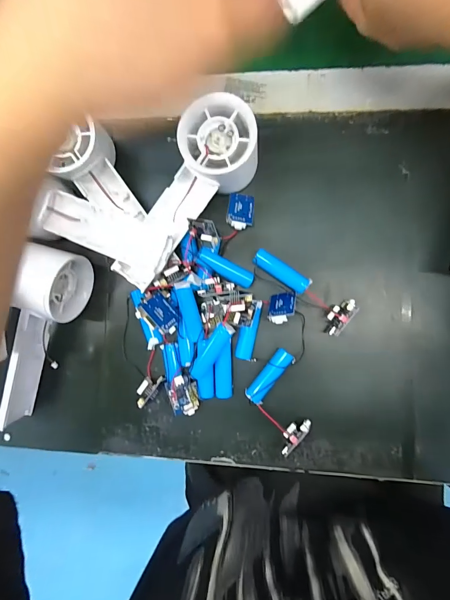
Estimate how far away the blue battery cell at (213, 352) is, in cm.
26.6
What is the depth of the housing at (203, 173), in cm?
26.2
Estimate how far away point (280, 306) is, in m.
0.264
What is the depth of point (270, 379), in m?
0.270
